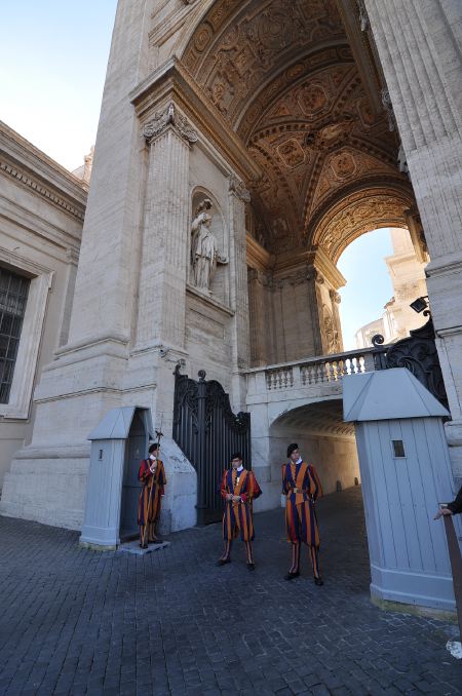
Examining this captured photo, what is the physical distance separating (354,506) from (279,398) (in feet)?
11.6

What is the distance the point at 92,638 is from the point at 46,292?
489 inches

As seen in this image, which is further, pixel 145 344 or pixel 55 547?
pixel 145 344

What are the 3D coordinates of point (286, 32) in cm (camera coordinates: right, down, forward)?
(224, -1262, 1444)

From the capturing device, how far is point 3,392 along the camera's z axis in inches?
458

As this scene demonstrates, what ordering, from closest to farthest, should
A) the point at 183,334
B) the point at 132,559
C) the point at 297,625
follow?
the point at 297,625
the point at 132,559
the point at 183,334

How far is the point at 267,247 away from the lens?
22422mm

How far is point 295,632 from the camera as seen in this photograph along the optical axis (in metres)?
3.00

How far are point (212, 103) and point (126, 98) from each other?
2.96 m

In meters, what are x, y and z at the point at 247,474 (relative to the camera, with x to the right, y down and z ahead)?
(0.24, 1.79, 5.11)

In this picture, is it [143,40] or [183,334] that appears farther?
[143,40]

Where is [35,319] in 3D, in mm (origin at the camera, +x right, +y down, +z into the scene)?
(-6865, -991, 12672)

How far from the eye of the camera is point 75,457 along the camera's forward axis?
779cm

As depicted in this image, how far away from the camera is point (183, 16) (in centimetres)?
1323

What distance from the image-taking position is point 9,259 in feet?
40.3

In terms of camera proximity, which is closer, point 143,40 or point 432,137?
point 432,137

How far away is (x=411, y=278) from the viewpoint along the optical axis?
2691 cm

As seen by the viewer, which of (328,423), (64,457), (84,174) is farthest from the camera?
(84,174)

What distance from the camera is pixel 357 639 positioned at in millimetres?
2869

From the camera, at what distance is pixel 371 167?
19766mm

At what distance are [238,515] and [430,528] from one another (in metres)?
2.46

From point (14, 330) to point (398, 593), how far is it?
43.1 ft

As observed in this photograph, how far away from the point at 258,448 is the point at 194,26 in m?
14.5
